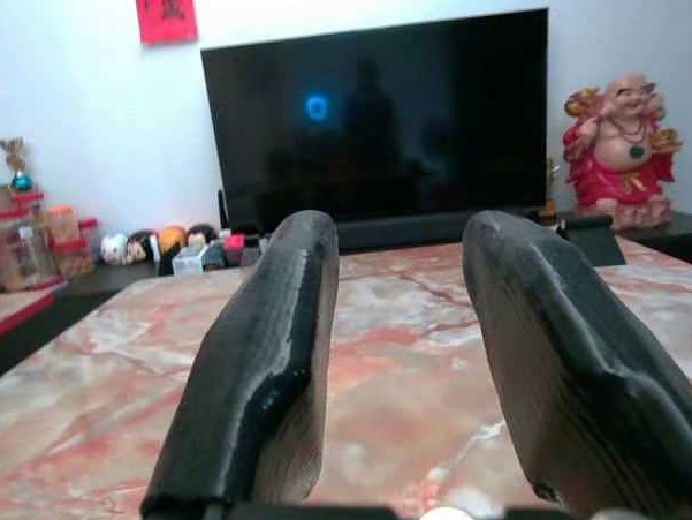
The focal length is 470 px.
[request] Now find how far the point at (9, 406) is from the point at (593, 213). I need it in mm.
[reply] 1555
[request] Now find how far the point at (471, 430) is from the point at (124, 355). I need it in mm.
[reply] 417
[request] Now find how far the point at (585, 211) is from the point at (433, 289). I need it in mm.
[reply] 1111
